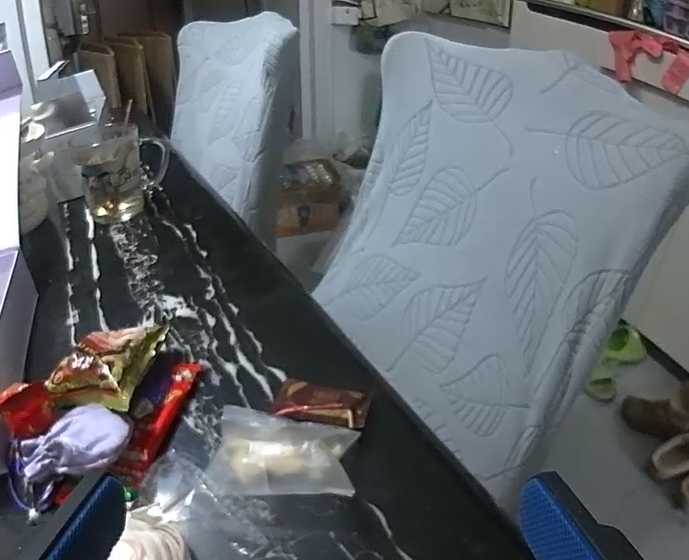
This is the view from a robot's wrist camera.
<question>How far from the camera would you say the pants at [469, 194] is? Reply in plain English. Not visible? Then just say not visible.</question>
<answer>not visible</answer>
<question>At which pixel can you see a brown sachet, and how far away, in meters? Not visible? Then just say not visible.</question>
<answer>[322, 403], 0.310 metres</answer>
